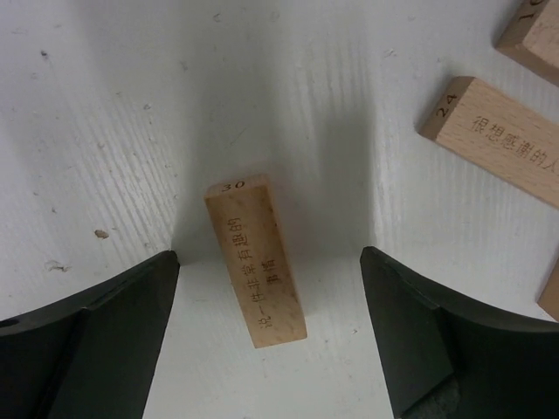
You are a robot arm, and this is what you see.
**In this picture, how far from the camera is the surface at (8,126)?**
Approximately 12.8 centimeters

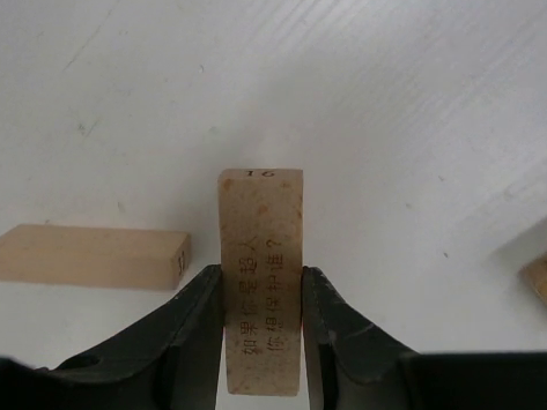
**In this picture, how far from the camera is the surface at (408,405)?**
Approximately 3.2 centimeters

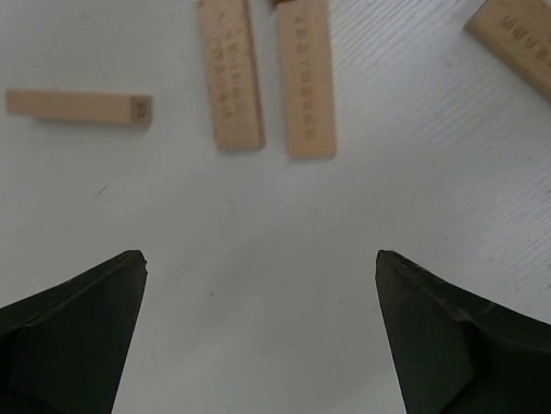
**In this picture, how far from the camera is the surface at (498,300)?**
Approximately 23.0 centimeters

